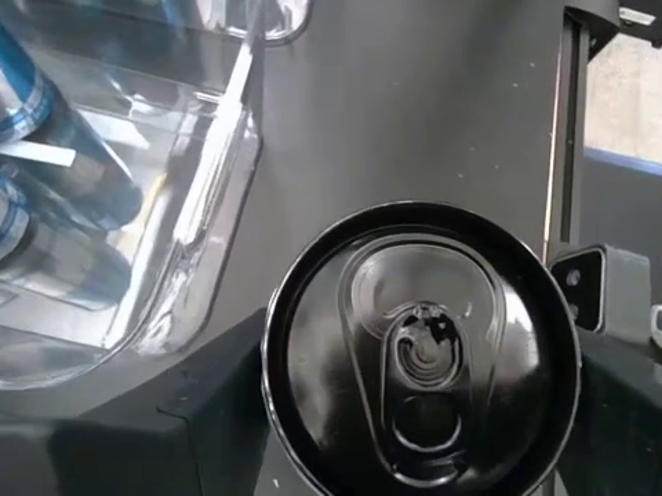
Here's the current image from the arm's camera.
Estimate the distance from the camera to the point at (284, 221). Answer in millimeters. A rough figure will do.
roughly 244 millimetres
Looking at this photo, what's the depth of the point at (655, 99) (millimeters)? A rough figure will do.
roughly 1194 millimetres
Which sits further from the lens, the point at (584, 364) or the point at (54, 276)?
the point at (54, 276)
Tell me the distance between the point at (619, 55) and the point at (655, 99). Answer in millimeters. A rough figure will do.
roughly 164 millimetres
Tell me how far into the scene the point at (229, 285) sits, measured from the camera. Answer in millimeters. A rough figure will do.
roughly 234 millimetres
If you measured from the camera, would the point at (515, 167) or the point at (619, 55) be closer?
the point at (515, 167)
